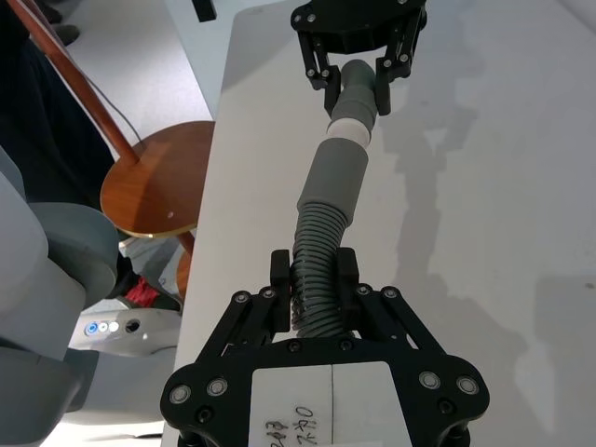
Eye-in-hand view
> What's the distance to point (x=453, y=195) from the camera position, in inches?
14.3 in
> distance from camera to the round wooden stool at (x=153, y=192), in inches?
38.9 in
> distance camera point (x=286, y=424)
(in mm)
102 mm
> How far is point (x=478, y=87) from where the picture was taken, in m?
0.449 m
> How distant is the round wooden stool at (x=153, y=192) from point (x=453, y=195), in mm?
832 mm
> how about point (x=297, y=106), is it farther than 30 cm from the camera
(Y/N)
Y
